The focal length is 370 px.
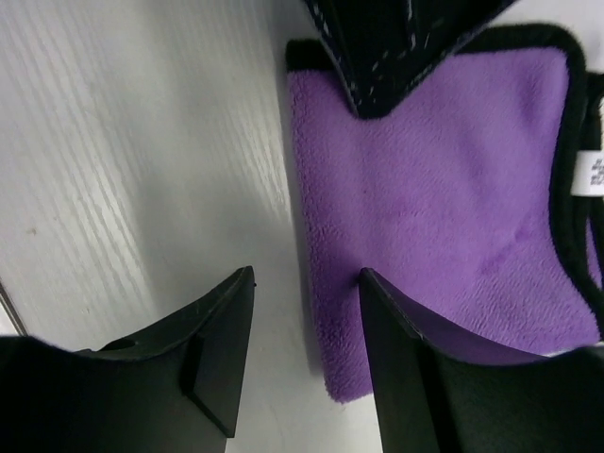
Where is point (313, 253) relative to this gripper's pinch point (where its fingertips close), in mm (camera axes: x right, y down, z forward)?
(3, -9, 3)

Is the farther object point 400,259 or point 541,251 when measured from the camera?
point 541,251

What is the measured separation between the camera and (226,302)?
104 millimetres

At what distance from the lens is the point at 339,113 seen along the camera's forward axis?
142 millimetres

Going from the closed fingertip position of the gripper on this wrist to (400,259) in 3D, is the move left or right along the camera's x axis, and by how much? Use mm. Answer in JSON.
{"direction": "right", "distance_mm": 41}

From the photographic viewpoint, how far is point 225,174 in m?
0.143

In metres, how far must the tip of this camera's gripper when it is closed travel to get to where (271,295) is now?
0.020

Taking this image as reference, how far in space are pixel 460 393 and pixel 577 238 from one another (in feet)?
0.569

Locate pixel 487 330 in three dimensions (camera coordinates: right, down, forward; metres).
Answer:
(0.085, 0.047, 0.176)

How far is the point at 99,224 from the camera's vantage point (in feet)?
0.435

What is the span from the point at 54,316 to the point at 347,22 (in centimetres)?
14.1

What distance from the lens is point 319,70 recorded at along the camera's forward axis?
137 millimetres

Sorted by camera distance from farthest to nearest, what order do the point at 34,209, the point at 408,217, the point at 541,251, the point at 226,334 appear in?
the point at 541,251
the point at 408,217
the point at 34,209
the point at 226,334

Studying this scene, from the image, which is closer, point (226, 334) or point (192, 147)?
point (226, 334)

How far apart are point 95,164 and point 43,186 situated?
0.71 inches

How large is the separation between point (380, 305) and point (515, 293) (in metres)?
0.106

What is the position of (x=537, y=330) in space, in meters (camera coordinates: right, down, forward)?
(0.108, 0.047, 0.175)

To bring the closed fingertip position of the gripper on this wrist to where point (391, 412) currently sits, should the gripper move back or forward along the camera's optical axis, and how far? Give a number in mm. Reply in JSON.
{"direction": "back", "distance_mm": 55}

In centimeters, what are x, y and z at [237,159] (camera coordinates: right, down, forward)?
(-2.8, -2.8, 14.4)

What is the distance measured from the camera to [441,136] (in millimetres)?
154

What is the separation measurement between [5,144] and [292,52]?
0.334ft

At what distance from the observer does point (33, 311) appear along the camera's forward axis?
131 mm

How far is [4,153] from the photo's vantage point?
120 millimetres

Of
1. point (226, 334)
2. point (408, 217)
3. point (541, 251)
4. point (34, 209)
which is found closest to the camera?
point (226, 334)

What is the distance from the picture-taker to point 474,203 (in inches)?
6.52

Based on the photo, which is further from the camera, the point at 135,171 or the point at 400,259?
the point at 400,259

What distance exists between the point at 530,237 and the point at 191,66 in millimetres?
171
